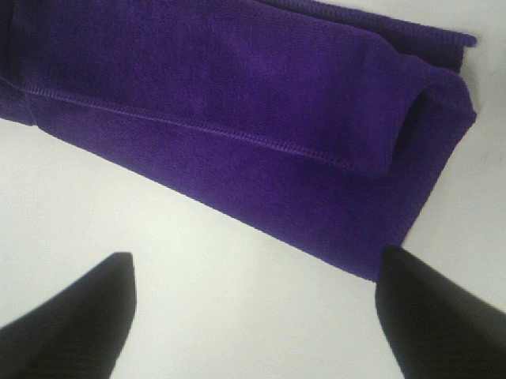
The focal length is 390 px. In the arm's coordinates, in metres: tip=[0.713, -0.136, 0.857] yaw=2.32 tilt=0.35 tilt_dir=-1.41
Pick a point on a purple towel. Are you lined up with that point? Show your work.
Purple towel: at (310, 118)
Going straight down, the gripper lands at: (301, 205)
Offset right in the image ≈ 0.002 m
Offset up in the image ≈ 0.046 m
Image right, in the arm's axes = (cos(yaw), sin(yaw)) = (cos(2.32), sin(2.32)) = (-0.681, 0.732)
Image up, in the arm's axes = (-sin(yaw), cos(yaw)) = (-0.732, -0.681)
Move = offset right * image right + offset up * image up = 0.002 * (-0.681, 0.732) + 0.046 * (-0.732, -0.681) = (-0.035, -0.030) m
Goal = tip + move = (0.713, -0.136) + (-0.035, -0.030) = (0.678, -0.166) m
Distance to move = sqrt((-0.035)^2 + (-0.030)^2) = 0.046 m
Lined up (within 0.02 m)? 0.046 >= 0.02, so no
